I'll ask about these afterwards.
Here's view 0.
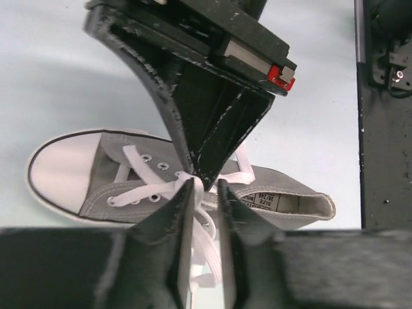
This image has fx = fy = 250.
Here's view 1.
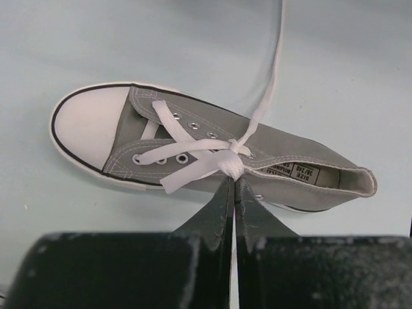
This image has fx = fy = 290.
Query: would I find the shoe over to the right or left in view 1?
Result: right
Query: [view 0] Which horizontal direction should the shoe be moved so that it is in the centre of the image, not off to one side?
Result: right
